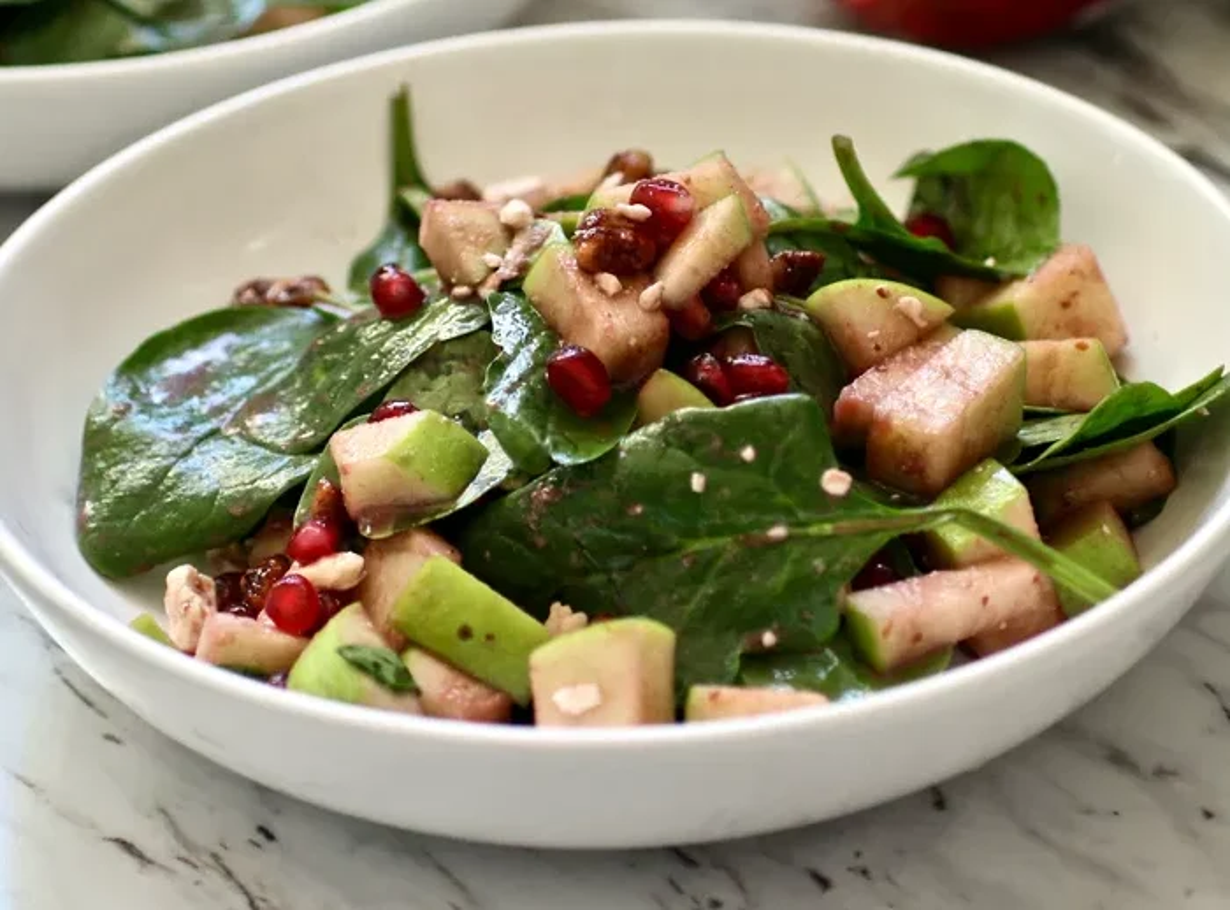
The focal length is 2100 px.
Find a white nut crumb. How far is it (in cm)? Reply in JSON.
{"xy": [188, 605], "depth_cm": 27.7}
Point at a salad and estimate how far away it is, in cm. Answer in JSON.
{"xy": [640, 441], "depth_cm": 26.9}
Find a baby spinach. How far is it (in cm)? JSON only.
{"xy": [709, 533], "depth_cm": 26.5}
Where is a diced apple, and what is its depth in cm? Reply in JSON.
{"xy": [947, 415], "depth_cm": 27.6}
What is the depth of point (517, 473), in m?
0.276
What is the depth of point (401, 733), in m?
0.232
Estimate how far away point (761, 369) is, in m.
0.279
